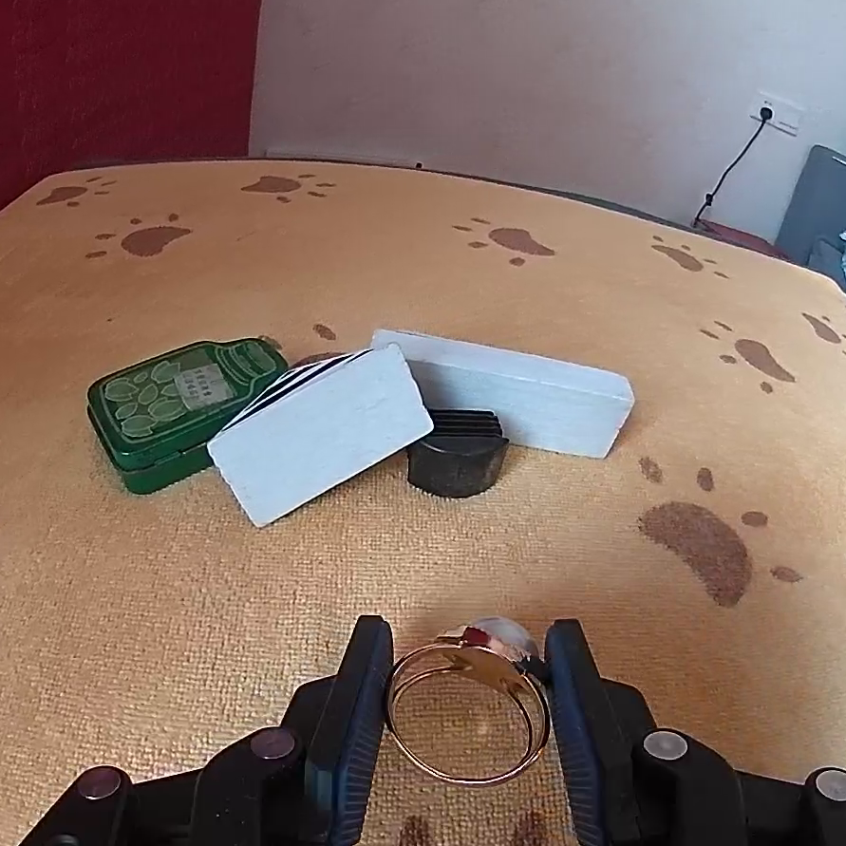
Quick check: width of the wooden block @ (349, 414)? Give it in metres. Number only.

0.030

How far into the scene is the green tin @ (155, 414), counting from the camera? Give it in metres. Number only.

0.156

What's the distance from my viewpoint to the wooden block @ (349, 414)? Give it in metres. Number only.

0.157

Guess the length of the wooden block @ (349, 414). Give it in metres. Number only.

0.059

